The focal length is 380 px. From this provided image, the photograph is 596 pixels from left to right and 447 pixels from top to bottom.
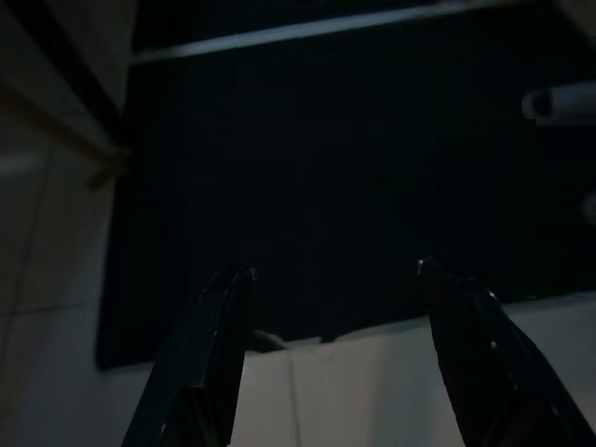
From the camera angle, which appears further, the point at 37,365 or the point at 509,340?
the point at 37,365

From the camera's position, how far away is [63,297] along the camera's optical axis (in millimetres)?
862

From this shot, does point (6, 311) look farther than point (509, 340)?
Yes

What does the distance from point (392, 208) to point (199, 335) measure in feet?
2.740

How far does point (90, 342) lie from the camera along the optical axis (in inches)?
31.89

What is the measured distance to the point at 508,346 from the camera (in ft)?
0.229

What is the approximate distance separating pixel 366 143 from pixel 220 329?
0.929 metres

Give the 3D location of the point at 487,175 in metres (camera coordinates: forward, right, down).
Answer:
(0.905, 0.441, -0.115)

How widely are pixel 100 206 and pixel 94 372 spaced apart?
0.403 meters

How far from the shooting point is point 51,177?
1.023 meters

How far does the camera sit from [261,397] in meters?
0.707

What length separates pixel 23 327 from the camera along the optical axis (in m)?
0.845

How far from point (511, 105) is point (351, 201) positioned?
1.675 ft

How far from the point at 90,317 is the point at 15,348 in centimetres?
17.6

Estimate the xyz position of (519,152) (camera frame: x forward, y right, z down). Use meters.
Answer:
(0.927, 0.530, -0.175)

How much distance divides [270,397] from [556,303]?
0.598 metres

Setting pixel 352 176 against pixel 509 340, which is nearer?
pixel 509 340

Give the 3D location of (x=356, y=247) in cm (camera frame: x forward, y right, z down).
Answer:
(83.7, 11.7, 5.2)

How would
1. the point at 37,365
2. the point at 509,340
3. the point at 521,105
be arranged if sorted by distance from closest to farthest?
the point at 509,340 → the point at 37,365 → the point at 521,105

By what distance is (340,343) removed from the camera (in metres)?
0.739

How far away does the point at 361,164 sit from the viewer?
0.933 meters

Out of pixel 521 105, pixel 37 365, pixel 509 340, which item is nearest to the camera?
pixel 509 340

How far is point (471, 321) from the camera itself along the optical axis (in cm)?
7.9
